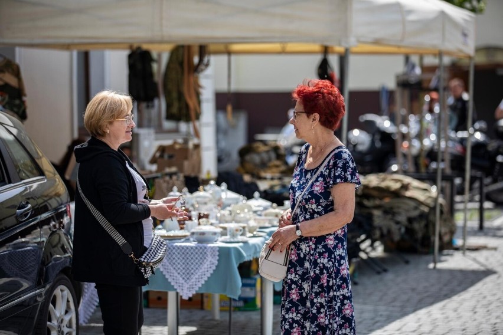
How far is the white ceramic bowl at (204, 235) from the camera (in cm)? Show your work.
Opposite edges: (190, 234), (221, 234)
True size ≈ 21.7 cm
Size in pixels = 221 − 190 = 31 px
Focal length ≈ 1300 px
Depth = focal length × true size / size in pixels = 1300 × 21.7 / 31 = 910.0 cm
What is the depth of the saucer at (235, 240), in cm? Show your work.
Opposite edges: (218, 239), (248, 239)
True size ≈ 21.3 cm
Size in pixels = 248 − 218 = 30 px
Depth = focal length × true size / size in pixels = 1300 × 21.3 / 30 = 923.0 cm
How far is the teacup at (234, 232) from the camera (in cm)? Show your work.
Opposite edges: (226, 231), (242, 231)
True size ≈ 11.6 cm
Size in pixels = 242 − 226 = 16 px
Depth = focal length × true size / size in pixels = 1300 × 11.6 / 16 = 942.5 cm
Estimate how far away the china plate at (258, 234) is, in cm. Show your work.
Opposite edges: (246, 235), (267, 234)
True size ≈ 15.4 cm
Size in pixels = √((267 − 246)² + (235 − 234)²) = 21 px
Depth = focal length × true size / size in pixels = 1300 × 15.4 / 21 = 953.3 cm
